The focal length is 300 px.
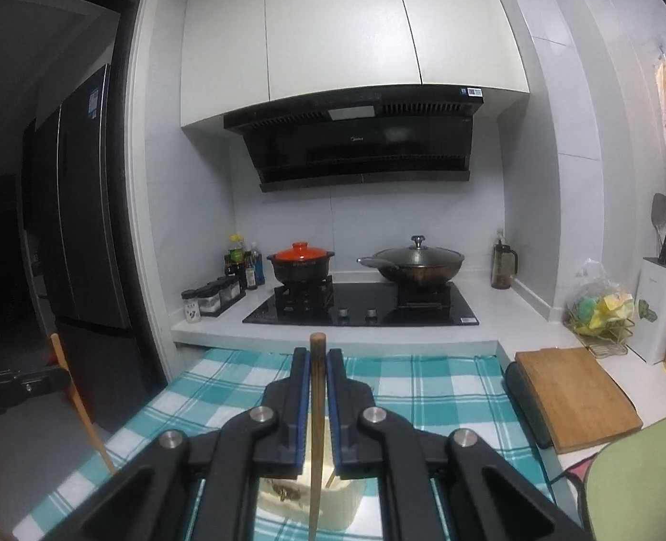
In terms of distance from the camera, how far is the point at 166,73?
2.574 feet

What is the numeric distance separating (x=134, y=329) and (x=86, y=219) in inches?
18.67

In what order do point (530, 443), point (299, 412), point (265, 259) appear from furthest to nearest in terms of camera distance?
point (265, 259), point (530, 443), point (299, 412)

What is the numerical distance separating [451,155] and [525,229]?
1.297ft

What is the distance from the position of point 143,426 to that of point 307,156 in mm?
1046

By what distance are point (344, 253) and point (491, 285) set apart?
66.4cm

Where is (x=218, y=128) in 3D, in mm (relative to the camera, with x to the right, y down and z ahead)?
(-467, -593, 1052)

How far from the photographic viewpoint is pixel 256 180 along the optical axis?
1.312 m

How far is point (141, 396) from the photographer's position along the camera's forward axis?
95.1cm

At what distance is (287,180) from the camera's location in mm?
1207

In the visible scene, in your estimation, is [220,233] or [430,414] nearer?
[430,414]

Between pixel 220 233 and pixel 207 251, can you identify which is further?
pixel 220 233

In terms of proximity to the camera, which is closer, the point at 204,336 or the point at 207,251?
the point at 204,336

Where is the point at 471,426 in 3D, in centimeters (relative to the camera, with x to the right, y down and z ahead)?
(27.6, 30.2, 47.1)

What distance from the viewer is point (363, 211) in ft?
4.126

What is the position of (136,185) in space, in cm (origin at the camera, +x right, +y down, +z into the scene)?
(-60.1, -26.8, 73.2)

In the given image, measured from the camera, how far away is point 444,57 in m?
0.707

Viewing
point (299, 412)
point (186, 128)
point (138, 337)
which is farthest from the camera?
point (186, 128)

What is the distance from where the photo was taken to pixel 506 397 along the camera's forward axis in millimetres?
538

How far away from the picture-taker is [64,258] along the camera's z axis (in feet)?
2.991

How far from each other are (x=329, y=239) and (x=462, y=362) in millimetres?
813

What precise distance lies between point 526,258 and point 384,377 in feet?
2.340

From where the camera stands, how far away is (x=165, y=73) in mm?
778
